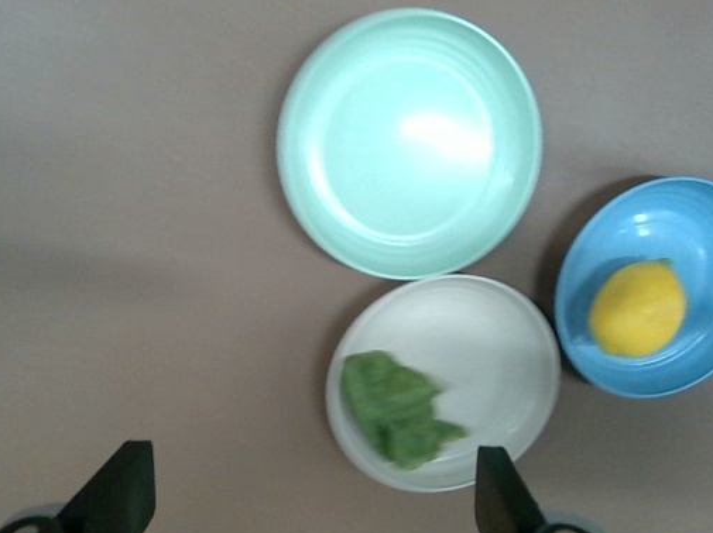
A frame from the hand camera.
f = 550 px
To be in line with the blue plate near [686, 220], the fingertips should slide 0.29 m to the right.
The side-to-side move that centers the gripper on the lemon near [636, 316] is 0.24 m to the right.
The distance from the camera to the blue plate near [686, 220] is 0.46 m.
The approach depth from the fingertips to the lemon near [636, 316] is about 0.27 m.
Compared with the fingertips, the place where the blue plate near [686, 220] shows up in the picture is higher.
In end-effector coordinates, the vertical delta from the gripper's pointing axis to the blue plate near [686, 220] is 0.07 m up.
